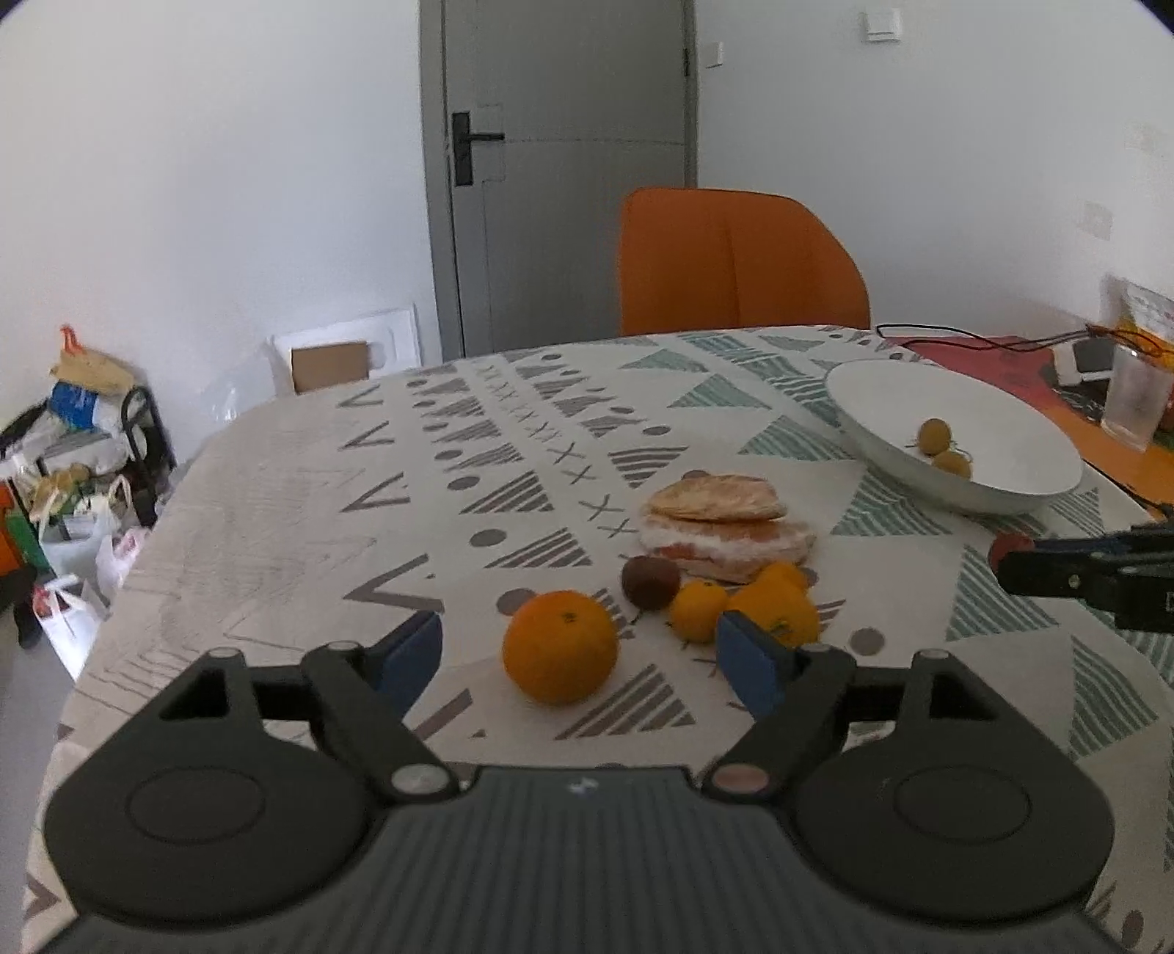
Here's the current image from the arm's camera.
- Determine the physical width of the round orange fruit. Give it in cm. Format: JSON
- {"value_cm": 4.0}
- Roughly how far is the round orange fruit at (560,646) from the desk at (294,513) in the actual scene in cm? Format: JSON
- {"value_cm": 20.6}
